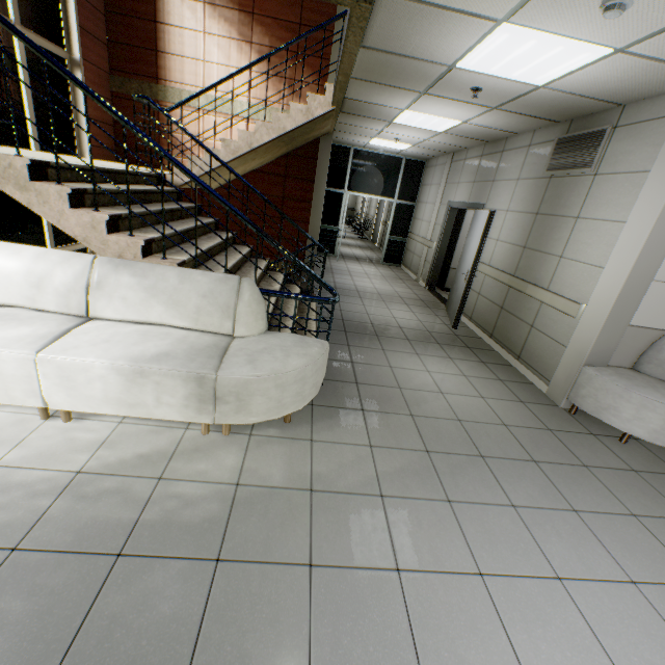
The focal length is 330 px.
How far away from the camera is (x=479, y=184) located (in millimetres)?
6680

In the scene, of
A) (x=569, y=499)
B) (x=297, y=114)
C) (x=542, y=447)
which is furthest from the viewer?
(x=297, y=114)

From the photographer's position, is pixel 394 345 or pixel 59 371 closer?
pixel 59 371

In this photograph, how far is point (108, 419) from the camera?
2602 mm

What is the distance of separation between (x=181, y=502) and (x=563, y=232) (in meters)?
5.10

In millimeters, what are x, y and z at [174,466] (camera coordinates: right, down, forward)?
(-1094, 922, 2295)

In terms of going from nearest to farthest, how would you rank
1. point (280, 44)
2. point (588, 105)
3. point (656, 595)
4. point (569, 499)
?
point (656, 595), point (569, 499), point (588, 105), point (280, 44)

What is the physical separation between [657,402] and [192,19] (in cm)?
1025

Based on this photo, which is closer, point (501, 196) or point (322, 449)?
point (322, 449)

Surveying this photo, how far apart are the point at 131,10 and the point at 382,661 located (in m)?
10.8

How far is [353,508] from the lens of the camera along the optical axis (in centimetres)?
221

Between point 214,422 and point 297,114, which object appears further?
point 297,114

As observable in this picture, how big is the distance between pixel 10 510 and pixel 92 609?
0.82m

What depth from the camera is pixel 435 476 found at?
2604 mm

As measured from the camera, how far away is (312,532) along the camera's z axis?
6.59 ft

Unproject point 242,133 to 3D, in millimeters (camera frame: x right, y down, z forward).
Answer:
(-1506, -3333, 5570)

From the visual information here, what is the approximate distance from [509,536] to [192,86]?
970 centimetres

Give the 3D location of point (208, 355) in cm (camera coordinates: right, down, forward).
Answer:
(-95, 18, 254)

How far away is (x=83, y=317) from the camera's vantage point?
2.79 metres

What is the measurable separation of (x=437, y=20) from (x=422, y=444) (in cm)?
350

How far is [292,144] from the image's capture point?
7.15 meters

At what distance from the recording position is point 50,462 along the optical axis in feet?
7.09

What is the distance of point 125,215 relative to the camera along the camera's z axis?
3188 millimetres
